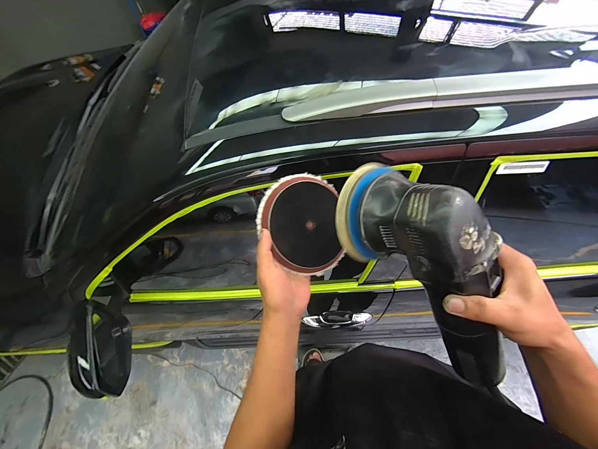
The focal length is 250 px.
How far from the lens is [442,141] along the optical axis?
0.533 metres

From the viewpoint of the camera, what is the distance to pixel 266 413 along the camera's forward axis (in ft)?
1.028

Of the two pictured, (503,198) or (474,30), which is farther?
(503,198)

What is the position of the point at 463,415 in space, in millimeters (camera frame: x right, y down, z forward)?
(167, 193, 256)

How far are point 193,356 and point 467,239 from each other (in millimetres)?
2037

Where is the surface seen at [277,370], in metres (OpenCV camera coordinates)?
(-0.028, 0.188, 0.326)

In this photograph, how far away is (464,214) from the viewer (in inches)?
8.99

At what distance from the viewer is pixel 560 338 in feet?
0.800

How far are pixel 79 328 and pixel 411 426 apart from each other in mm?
830

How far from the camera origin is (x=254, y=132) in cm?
55.5

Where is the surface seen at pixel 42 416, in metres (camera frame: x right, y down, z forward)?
(-1.764, 1.318, 1.742)

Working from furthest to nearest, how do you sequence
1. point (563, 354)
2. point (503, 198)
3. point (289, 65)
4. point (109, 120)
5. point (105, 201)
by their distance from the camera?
point (503, 198), point (109, 120), point (105, 201), point (289, 65), point (563, 354)

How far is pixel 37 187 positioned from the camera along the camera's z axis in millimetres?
1016

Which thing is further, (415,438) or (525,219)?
(525,219)

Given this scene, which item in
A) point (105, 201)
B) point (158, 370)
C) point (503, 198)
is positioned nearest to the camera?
point (105, 201)

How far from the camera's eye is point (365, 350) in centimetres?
45.4

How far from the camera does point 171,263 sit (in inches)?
40.03

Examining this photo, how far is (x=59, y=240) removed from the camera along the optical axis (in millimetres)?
927

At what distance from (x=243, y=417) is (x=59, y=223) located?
112.0 cm

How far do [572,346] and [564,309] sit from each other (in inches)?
57.16

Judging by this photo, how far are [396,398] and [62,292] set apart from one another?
1.248 metres

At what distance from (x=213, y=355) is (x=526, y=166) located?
1.970 m

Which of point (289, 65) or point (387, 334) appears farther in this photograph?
point (387, 334)
